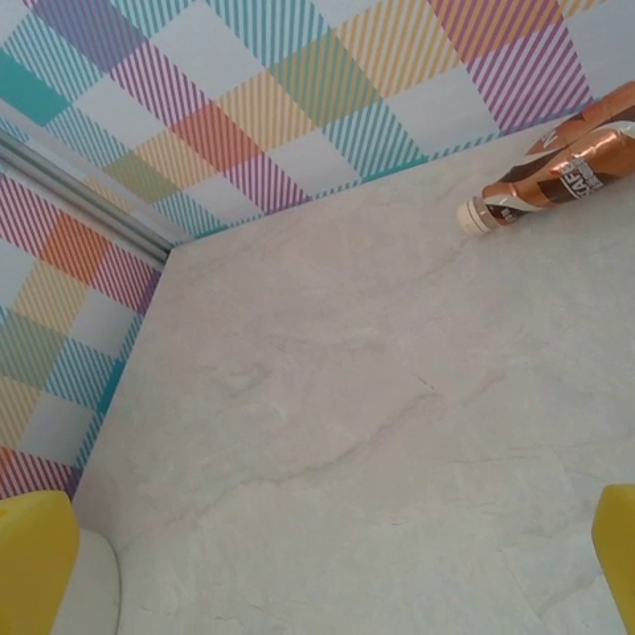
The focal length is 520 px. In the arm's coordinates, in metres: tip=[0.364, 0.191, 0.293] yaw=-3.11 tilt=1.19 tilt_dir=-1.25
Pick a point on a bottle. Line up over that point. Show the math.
Bottle: pixel (623, 131)
Going straight down, the gripper lands: right of the image
Offset right in the image ≈ 0.099 m (measured in the arm's xy plane; from this camera angle, the point appears left of the landing spot)
Offset up in the image ≈ 0.290 m
Image right, in the arm's axes = (cos(yaw), sin(yaw)) = (cos(-3.11), sin(-3.11)) = (-1.000, -0.032)
Image up, in the arm's axes = (-sin(yaw), cos(yaw)) = (0.032, -1.000)
Move = offset right · image right + offset up · image up = 0.099 · (-1.000, -0.032) + 0.290 · (0.032, -1.000) = (-0.090, -0.293) m
Target = tip + move = (0.364, 0.191) + (-0.090, -0.293) = (0.274, -0.102) m
Length of the move = √((-0.090)² + (-0.293)²) = 0.307 m
Lined up already (within 0.02 m)? 0.307 ≥ 0.02, so no
